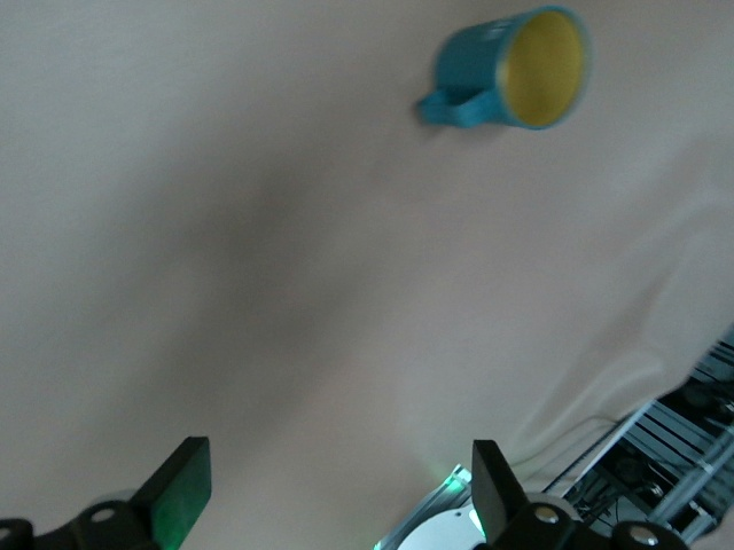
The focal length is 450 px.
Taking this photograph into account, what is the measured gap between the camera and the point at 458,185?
0.424 metres

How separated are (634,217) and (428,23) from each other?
35.6 centimetres

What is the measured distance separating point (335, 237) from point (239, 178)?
96mm

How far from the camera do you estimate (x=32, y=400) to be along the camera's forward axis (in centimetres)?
34.1

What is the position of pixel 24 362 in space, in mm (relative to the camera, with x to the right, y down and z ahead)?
(-259, 62, 329)

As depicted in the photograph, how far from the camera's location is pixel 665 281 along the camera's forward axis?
24.20 inches

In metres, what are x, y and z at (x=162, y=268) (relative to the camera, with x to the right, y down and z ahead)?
(-0.162, -0.009, 0.345)

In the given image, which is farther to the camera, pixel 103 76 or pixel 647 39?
pixel 647 39

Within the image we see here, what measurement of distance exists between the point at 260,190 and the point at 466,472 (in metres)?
0.454

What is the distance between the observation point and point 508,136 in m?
0.428

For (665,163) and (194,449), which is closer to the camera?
(194,449)

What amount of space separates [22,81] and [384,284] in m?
0.306

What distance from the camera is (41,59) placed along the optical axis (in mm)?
273

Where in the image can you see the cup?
(516,71)

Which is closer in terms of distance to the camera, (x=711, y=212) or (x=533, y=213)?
(x=533, y=213)

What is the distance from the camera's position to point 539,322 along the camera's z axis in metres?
0.540

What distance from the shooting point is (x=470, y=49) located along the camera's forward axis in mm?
332

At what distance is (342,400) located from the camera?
461mm
